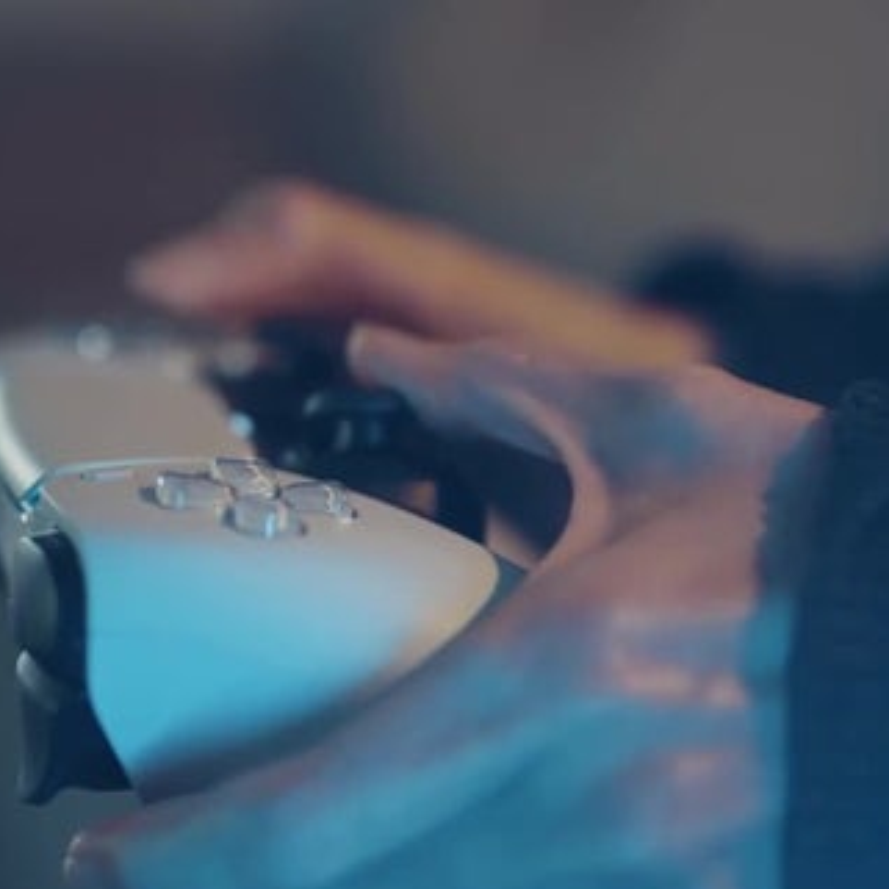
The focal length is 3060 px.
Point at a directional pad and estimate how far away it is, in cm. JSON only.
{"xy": [253, 497], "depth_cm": 36.9}
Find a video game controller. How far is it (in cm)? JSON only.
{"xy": [200, 549], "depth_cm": 35.6}
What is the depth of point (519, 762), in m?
0.34
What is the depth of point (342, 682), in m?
0.36
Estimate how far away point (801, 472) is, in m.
0.36
